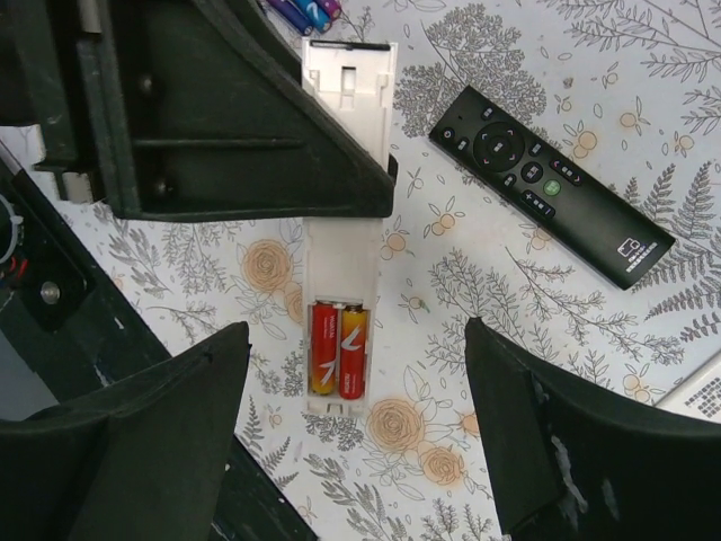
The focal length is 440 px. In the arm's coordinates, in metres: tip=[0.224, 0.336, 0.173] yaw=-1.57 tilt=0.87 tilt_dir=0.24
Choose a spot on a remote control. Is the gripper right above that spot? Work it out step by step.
Remote control: at (539, 180)
Going straight down, the gripper lands at: (374, 322)
Error right in the image: about 0.071 m
Error up in the image: about 0.071 m
Image right, in the arm's axes = (cos(yaw), sin(yaw)) = (cos(-1.57), sin(-1.57)) = (0.001, -1.000)
Image up, in the arm's axes = (-sin(yaw), cos(yaw)) = (1.000, 0.001)
Move = error right * image right + error up * image up = 0.071 * (0.001, -1.000) + 0.071 * (1.000, 0.001) = (0.071, -0.071) m
Target = tip + move = (0.224, 0.336) + (0.071, -0.071) = (0.295, 0.265) m
Length of the move = sqrt(0.071^2 + (-0.071)^2) = 0.100 m
Lined up (within 0.02 m)? 0.100 >= 0.02, so no
